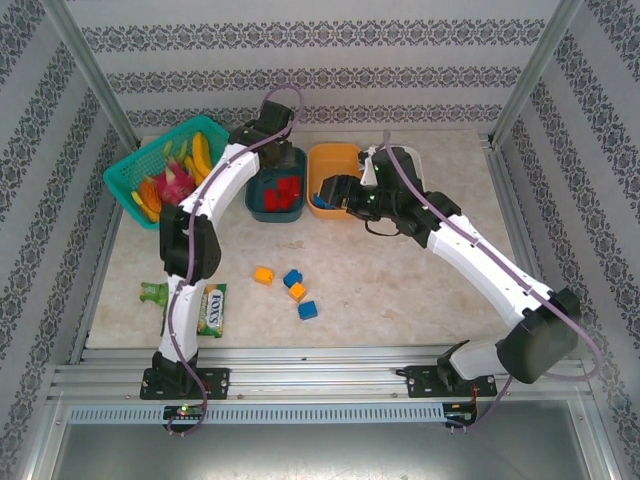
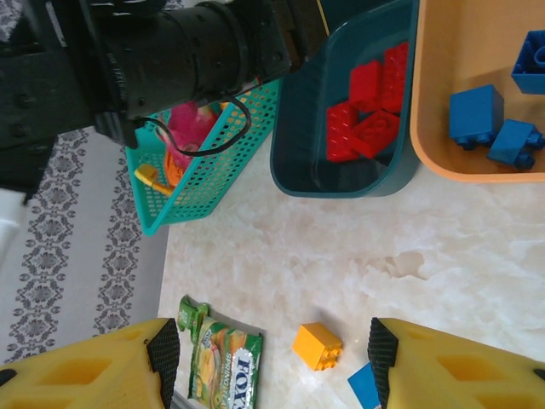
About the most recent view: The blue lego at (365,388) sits 26.1 cm from the gripper's fingertips.
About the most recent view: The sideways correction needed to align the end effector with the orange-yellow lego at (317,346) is 4.7 cm to the right.
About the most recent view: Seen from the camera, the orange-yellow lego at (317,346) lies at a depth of 34.9 cm.
